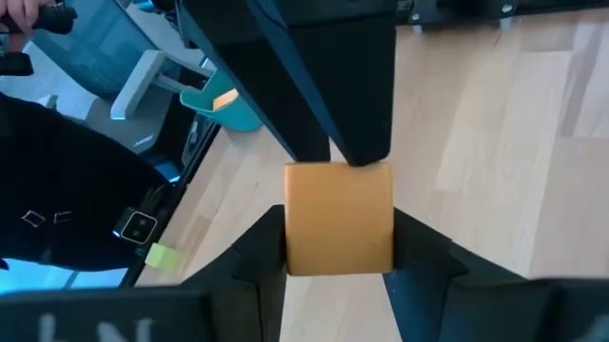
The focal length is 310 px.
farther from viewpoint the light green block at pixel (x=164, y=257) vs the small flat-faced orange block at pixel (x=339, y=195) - The light green block
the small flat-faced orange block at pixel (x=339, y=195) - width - 30 mm
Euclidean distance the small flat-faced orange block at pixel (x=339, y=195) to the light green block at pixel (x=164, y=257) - 425 mm
